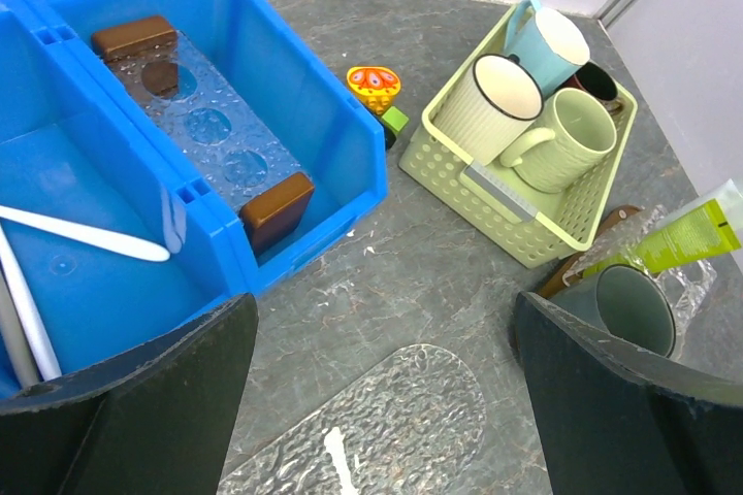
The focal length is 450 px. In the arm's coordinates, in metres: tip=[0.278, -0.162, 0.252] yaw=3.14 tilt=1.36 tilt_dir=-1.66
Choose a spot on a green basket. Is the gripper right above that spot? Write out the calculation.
Green basket: pixel (543, 231)
Going straight down, the gripper lands at: (273, 401)
Gap right in the image ≈ 0.235 m
Gap up in the image ≈ 0.160 m
Image right, in the arm's axes = (cos(yaw), sin(yaw)) = (cos(3.14), sin(3.14)) = (-1.000, 0.002)
Image up, in the arm's axes = (-sin(yaw), cos(yaw)) = (-0.002, -1.000)
Move = gap right × image right + gap up × image up = 0.235 × (-1.000, 0.002) + 0.160 × (-0.002, -1.000) = (-0.235, -0.160) m
Target = tip + move = (0.278, -0.162) + (-0.235, -0.160) = (0.043, -0.322) m
Length of the move = √((-0.235)² + (-0.160)²) = 0.284 m
Lined up (within 0.02 m)? 0.284 ≥ 0.02, so no
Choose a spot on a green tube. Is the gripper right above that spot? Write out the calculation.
Green tube: pixel (698, 237)
Going straight down, the gripper lands at: (273, 401)
Gap right in the image ≈ 0.324 m
Gap up in the image ≈ 0.128 m
Image right, in the arm's axes = (cos(yaw), sin(yaw)) = (cos(3.14), sin(3.14)) = (-1.000, 0.002)
Image up, in the arm's axes = (-sin(yaw), cos(yaw)) = (-0.002, -1.000)
Move = gap right × image right + gap up × image up = 0.324 × (-1.000, 0.002) + 0.128 × (-0.002, -1.000) = (-0.324, -0.127) m
Target = tip + move = (0.278, -0.162) + (-0.324, -0.127) = (-0.046, -0.289) m
Length of the move = √((-0.324)² + (-0.127)²) = 0.348 m
Lined up (within 0.02 m)? 0.348 ≥ 0.02, so no
